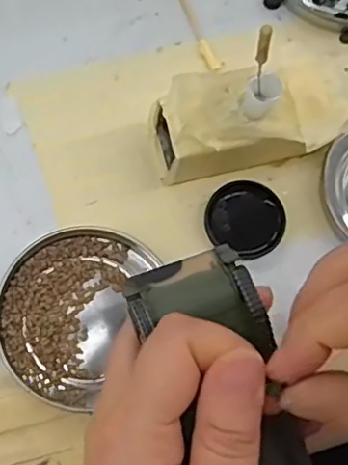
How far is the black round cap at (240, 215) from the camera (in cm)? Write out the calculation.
Opposite edges: (204, 220), (286, 220)
Real size: about 3.8 cm
Size in pixels = 286 - 204 = 82 px
Focal length: about 600 px
Distance from the camera = focal length * real size / size in pixels = 600 * 3.8 / 82 = 27.8 cm
